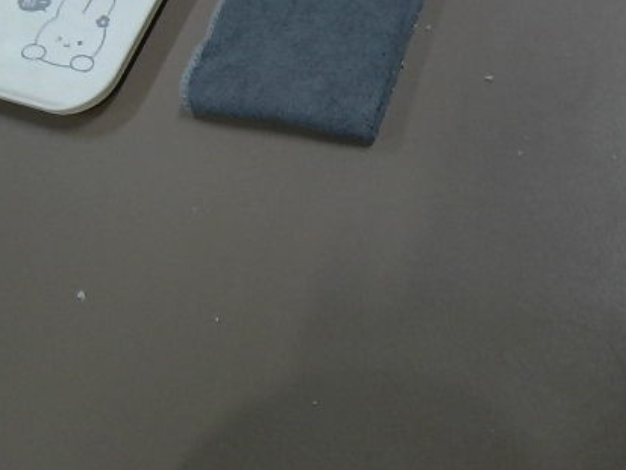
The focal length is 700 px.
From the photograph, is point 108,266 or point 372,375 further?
point 108,266

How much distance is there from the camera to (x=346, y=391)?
34.1cm

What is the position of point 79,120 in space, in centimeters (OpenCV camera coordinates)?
(-14.7, -7.2, 44.4)

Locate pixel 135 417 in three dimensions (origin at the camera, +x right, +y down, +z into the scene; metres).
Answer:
(-0.091, 0.094, 0.362)

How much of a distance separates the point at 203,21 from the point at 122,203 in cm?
13.1

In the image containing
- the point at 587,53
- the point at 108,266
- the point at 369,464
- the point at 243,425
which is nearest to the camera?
the point at 369,464

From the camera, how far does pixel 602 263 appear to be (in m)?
0.333

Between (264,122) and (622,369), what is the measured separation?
0.759 ft

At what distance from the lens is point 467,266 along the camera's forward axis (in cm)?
34.9

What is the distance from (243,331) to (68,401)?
10.1 cm

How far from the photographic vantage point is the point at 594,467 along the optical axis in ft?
0.991

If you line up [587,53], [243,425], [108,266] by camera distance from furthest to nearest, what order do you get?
1. [108,266]
2. [587,53]
3. [243,425]

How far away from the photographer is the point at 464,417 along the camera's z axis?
1.059ft

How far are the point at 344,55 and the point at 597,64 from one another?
5.43 inches

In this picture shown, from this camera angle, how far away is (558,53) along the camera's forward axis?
38.0 cm

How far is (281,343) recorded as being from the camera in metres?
0.358

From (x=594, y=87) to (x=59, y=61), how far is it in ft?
1.089

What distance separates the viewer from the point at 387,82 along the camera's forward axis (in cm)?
38.7

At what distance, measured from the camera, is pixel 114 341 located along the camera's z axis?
0.381 meters

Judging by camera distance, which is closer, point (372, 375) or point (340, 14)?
point (372, 375)

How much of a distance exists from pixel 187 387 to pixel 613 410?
0.204 meters

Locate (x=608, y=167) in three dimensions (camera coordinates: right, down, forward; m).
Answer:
(0.149, -0.034, 0.350)

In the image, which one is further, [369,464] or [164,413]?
[164,413]
